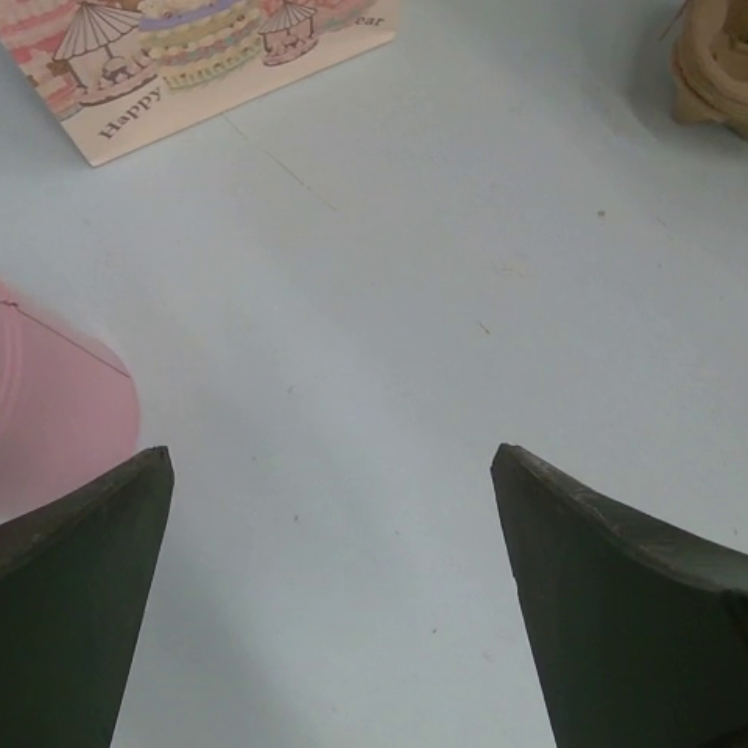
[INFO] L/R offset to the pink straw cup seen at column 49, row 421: left: 11.2 centimeters
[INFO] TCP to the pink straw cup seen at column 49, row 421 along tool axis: 5.9 centimeters
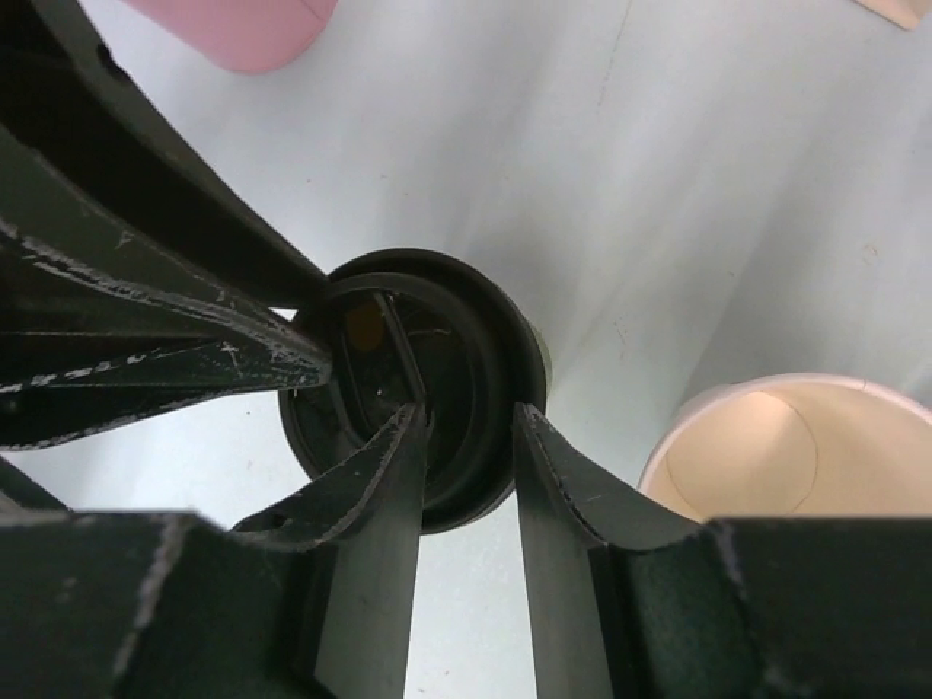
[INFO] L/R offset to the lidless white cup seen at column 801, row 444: right: 14.3 centimeters
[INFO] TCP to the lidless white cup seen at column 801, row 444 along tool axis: 4.2 centimeters
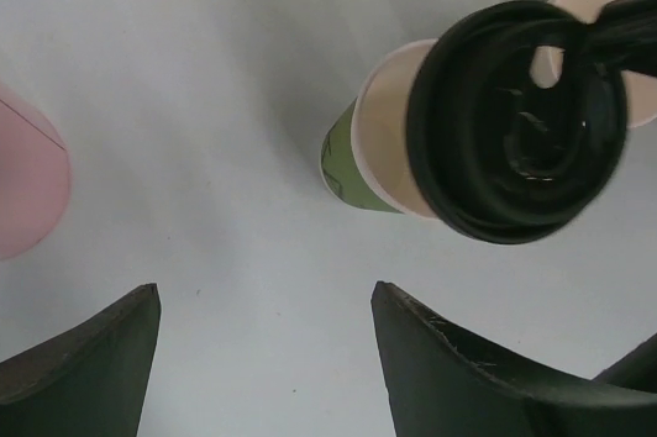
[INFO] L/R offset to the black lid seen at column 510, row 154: right: 8.6 centimeters
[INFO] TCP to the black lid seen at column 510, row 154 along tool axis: 4.8 centimeters
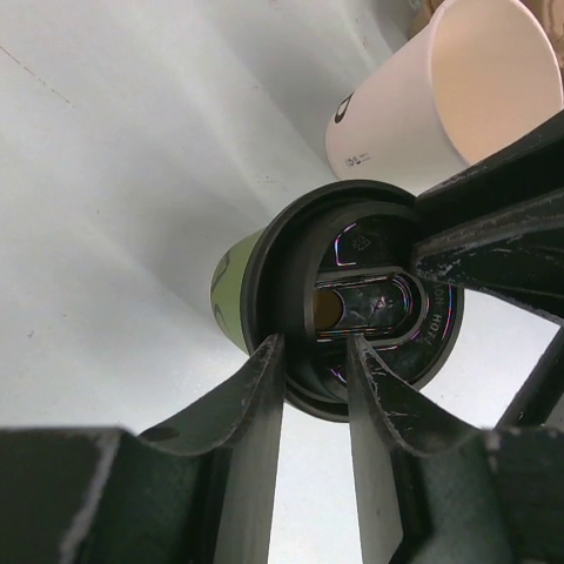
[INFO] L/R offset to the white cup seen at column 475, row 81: right: 8.5 centimeters
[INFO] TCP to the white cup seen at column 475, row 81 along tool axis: 15.9 centimeters
